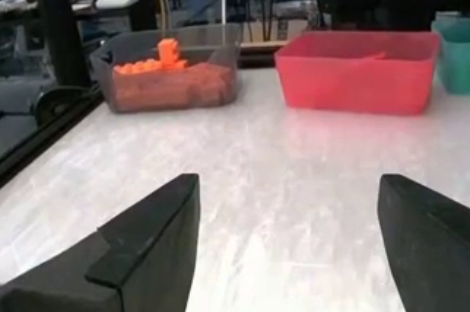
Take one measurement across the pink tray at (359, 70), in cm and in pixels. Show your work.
Actual span ≈ 18.0 cm
Edges: (276, 70), (434, 73)
Apparent span = √((434 - 276)² + (73 - 70)²) = 158 px
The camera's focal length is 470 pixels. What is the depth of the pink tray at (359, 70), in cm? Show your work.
Distance = focal length · actual span / apparent span = 470 · 18.0 / 158 = 53.5 cm
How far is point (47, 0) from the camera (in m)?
1.858
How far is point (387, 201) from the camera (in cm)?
10.1
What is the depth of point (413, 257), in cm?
8.7
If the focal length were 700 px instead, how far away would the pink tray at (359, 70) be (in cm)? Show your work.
Distance = focal length · actual span / apparent span = 700 · 18.0 / 158 = 79.7 cm
